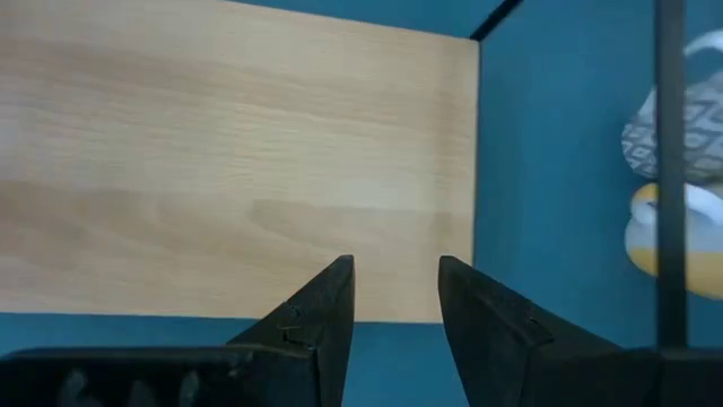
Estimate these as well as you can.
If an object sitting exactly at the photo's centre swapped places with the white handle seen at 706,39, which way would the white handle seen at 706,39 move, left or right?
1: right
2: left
2
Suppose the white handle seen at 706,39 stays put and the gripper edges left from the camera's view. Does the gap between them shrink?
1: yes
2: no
2
